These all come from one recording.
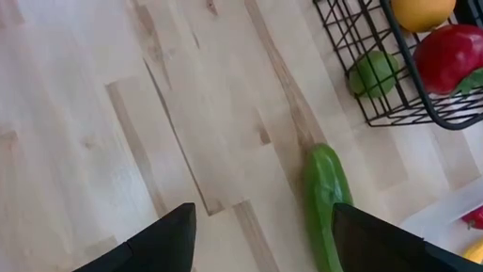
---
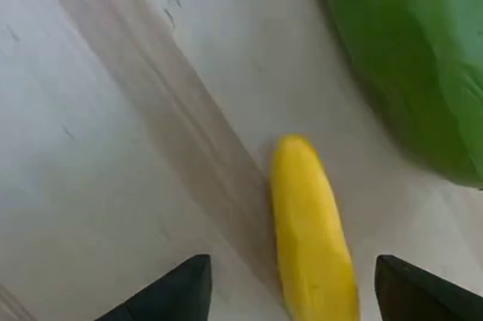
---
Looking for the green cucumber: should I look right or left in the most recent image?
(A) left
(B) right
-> B
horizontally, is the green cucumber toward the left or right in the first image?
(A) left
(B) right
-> B
